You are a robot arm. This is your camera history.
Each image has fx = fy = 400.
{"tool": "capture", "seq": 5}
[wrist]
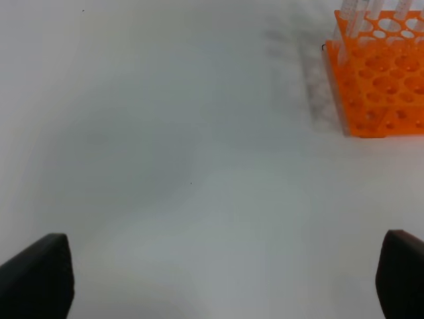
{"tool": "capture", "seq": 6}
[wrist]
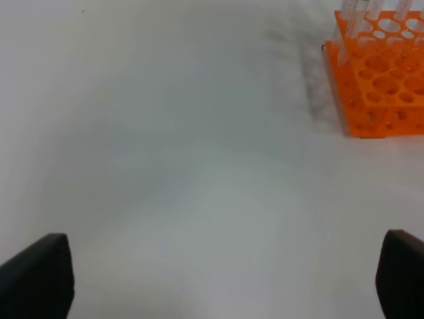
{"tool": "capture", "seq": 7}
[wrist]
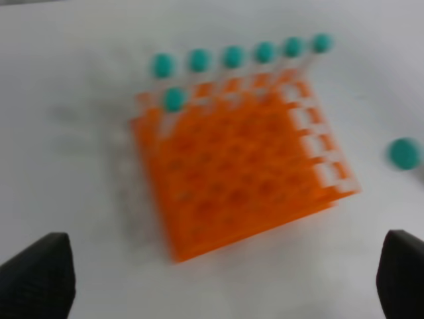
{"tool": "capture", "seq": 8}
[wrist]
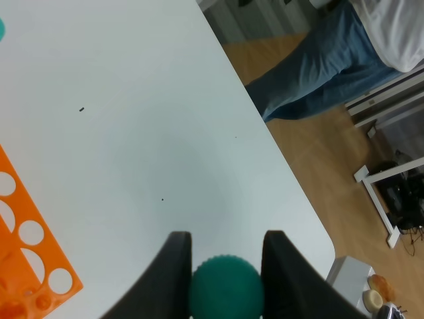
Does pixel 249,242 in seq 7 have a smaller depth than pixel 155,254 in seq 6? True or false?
false
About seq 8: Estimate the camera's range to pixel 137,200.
36.8 cm
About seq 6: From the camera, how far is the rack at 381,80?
40.5 cm
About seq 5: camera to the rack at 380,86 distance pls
40.5 cm
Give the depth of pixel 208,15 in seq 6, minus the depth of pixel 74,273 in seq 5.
22.1 cm
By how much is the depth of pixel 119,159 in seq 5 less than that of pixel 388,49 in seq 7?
20.7 cm
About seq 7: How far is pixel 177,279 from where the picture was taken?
34.9 cm
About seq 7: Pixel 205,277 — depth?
36.1 cm
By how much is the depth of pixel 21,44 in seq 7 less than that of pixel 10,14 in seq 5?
10.2 cm
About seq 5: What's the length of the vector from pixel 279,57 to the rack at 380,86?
14.0 cm
